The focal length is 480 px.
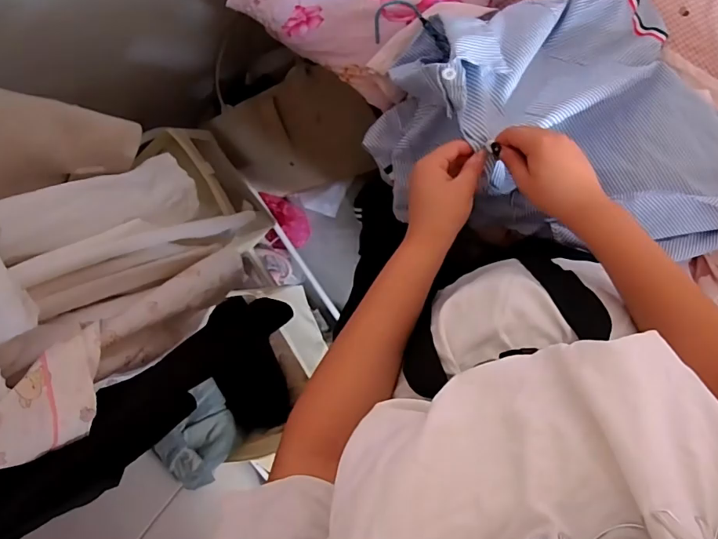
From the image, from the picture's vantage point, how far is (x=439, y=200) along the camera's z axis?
0.408m

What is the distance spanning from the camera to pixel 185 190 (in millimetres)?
631

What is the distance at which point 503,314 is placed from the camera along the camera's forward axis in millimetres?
339

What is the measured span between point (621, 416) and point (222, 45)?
962 mm

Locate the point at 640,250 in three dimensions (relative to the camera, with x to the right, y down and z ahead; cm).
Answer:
(21.9, -2.1, 33.4)

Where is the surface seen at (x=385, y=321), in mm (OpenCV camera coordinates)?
(21, 41, 373)

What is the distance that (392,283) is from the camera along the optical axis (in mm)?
388

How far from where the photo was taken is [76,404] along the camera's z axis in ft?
0.989

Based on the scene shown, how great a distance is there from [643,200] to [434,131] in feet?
0.811

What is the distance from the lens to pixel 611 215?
348 millimetres

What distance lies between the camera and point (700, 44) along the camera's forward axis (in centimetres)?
52.4

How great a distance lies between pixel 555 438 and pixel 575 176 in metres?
0.248

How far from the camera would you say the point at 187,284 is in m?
0.555

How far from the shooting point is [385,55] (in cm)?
55.3

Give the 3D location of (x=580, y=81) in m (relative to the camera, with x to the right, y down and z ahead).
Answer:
(0.225, -0.214, 0.457)
